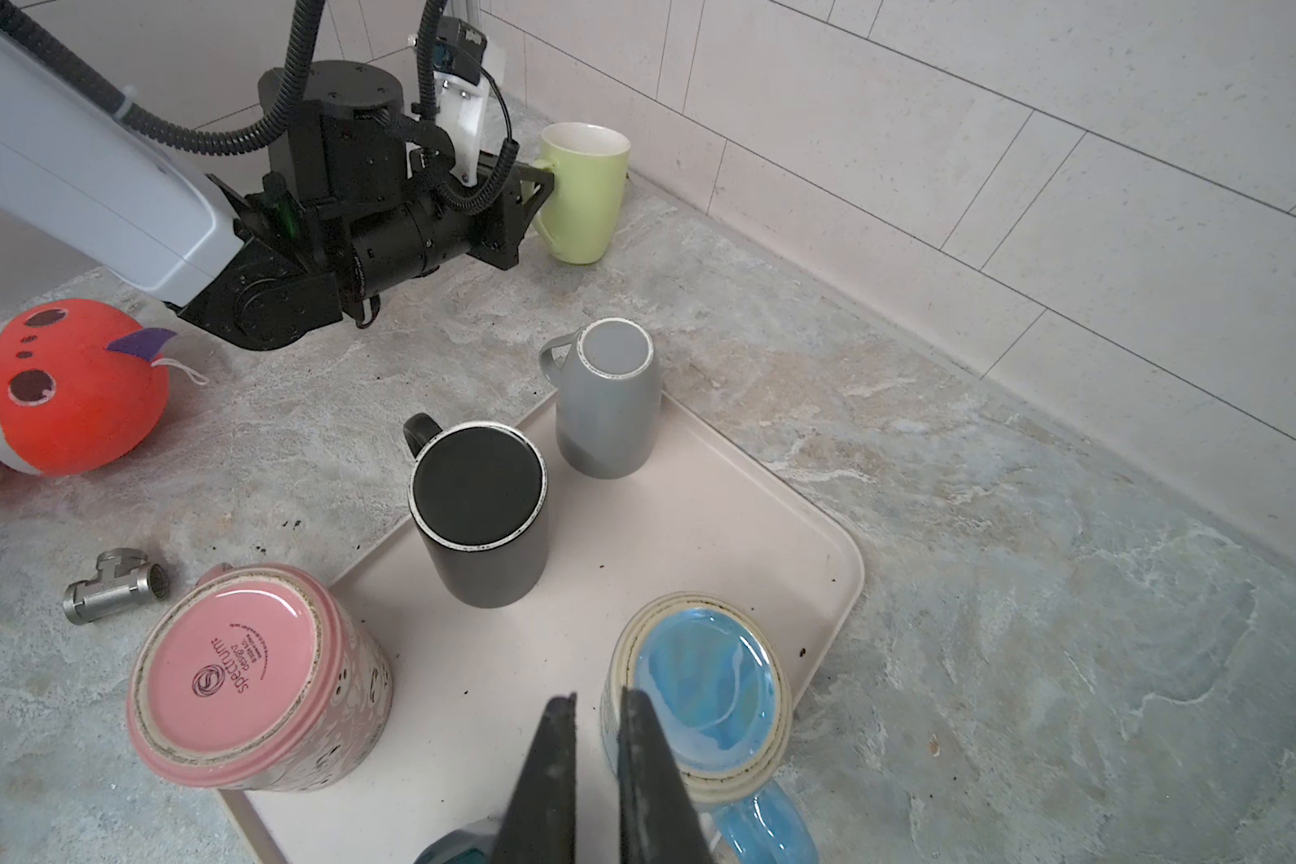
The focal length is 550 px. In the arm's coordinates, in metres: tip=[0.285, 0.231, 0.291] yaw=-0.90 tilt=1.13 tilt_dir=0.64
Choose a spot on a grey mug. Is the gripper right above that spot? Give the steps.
Grey mug: pixel (605, 377)
Where the gripper would land: (562, 830)
Error right in the image ≈ 0.019 m
Error up in the image ≈ 0.220 m
Image right, in the arm's axes = (cos(yaw), sin(yaw)) = (cos(-0.90), sin(-0.90)) = (0.622, -0.783)
Image up, in the arm's axes = (-sin(yaw), cos(yaw)) = (0.783, 0.622)
Move = error right * image right + error up * image up = 0.019 * (0.622, -0.783) + 0.220 * (0.783, 0.622) = (0.184, 0.122) m
New position = tip + move = (0.285, 0.231) + (0.184, 0.122) = (0.469, 0.353) m
Length of the move = sqrt(0.184^2 + 0.122^2) = 0.221 m
Lined up (within 0.02 m)? 0.221 >= 0.02, so no
